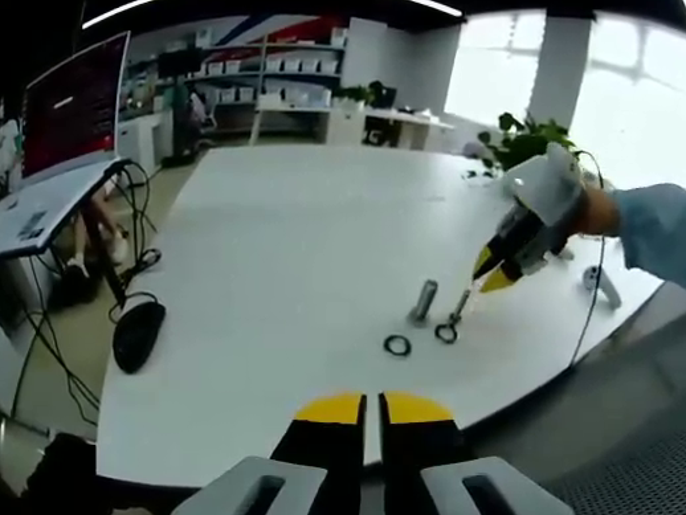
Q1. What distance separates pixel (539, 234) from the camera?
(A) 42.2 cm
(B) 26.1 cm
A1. (B) 26.1 cm

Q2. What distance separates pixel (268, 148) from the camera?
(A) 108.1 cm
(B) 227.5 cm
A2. (A) 108.1 cm

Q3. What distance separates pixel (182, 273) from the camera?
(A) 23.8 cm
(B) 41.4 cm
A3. (B) 41.4 cm

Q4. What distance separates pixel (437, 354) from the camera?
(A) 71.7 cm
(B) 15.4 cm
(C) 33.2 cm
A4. (C) 33.2 cm

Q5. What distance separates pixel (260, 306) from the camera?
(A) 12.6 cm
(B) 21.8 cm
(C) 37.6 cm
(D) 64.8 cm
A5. (C) 37.6 cm

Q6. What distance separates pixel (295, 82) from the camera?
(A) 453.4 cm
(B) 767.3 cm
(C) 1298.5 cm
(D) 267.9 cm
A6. (A) 453.4 cm

